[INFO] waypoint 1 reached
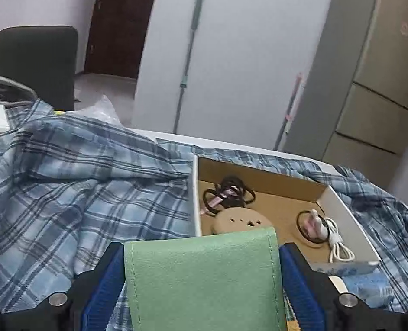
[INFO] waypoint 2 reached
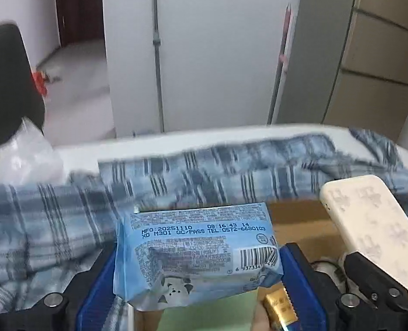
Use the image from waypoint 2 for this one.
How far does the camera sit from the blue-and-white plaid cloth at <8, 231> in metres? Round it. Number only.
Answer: 0.20
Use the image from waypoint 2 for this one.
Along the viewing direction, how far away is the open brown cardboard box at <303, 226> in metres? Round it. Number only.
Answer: 0.29
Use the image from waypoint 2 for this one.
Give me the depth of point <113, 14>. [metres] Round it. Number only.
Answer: 1.04
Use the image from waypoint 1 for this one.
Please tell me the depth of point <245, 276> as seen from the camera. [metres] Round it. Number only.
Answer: 0.10
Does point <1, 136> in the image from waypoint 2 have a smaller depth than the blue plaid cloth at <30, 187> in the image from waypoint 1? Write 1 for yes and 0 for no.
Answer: 0
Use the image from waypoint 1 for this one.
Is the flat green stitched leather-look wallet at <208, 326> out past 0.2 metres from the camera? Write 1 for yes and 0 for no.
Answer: 0
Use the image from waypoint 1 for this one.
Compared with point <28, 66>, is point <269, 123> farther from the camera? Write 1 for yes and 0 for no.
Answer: 1
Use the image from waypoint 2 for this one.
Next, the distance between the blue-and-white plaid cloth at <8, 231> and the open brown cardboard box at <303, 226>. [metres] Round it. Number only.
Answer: 0.32
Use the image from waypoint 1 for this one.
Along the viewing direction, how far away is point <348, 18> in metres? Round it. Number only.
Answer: 1.04
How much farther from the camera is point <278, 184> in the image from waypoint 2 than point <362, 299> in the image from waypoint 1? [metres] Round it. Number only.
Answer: 0.10
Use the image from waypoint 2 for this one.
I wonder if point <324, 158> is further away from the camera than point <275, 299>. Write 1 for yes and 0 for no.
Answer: 1
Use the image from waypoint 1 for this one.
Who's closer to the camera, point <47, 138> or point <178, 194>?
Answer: point <47, 138>
